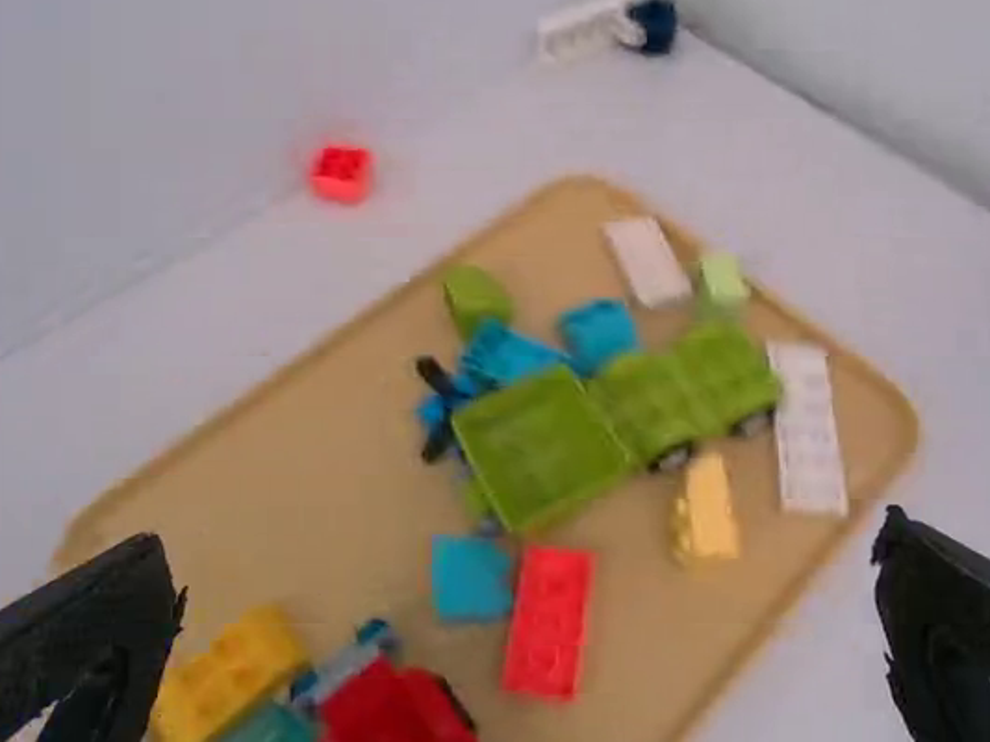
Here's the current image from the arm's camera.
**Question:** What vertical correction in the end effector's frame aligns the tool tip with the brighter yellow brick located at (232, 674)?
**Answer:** It's 200 mm down in the gripper's frame.

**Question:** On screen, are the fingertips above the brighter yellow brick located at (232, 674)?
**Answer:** Yes.

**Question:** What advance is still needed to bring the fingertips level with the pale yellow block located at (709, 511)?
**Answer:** Approx. 186 mm.

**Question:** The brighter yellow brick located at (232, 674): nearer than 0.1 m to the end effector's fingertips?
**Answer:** No.

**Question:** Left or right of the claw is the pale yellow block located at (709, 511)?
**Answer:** I'm going with right.

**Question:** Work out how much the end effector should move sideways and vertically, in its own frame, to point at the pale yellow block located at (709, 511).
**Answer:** Go 85 mm right and 159 mm down.

